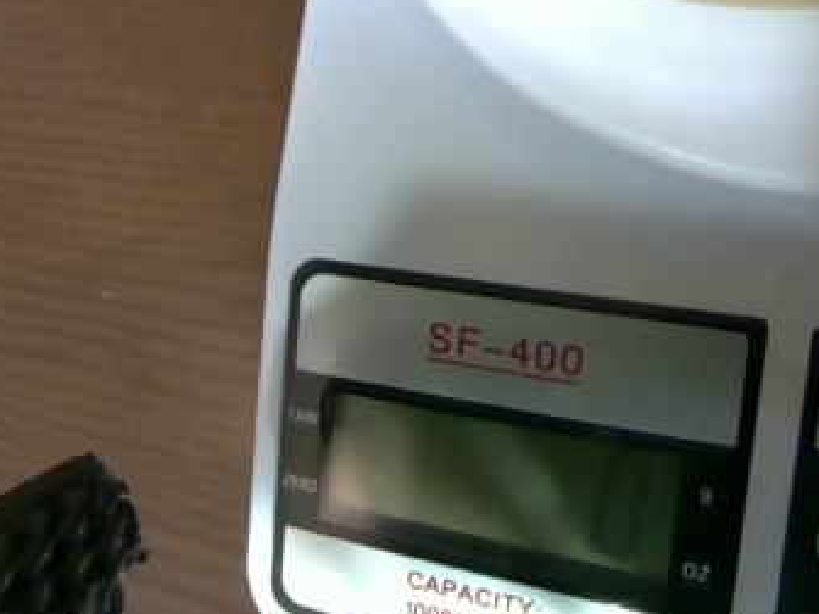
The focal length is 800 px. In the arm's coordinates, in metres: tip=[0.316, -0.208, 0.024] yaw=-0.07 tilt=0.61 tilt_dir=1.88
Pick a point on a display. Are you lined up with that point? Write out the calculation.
Display: pixel (493, 471)
Spot straight below the gripper: (522, 486)
Gap right in the picture ≈ -0.004 m
Gap up in the picture ≈ 0.002 m
Picture right, in the arm's axes = (cos(yaw), sin(yaw)) = (cos(-0.07), sin(-0.07)) = (0.998, -0.070)
Picture up, in the arm's axes = (-sin(yaw), cos(yaw)) = (0.070, 0.998)
Move = gap right × picture right + gap up × picture up = -0.004 × (0.998, -0.070) + 0.002 × (0.070, 0.998) = (-0.004, 0.002) m
Goal = tip + move = (0.316, -0.208) + (-0.004, 0.002) = (0.312, -0.206) m
Length of the move = √((-0.004)² + 0.002²) = 0.004 m
Lined up (within 0.02 m)? 0.004 < 0.02, so yes
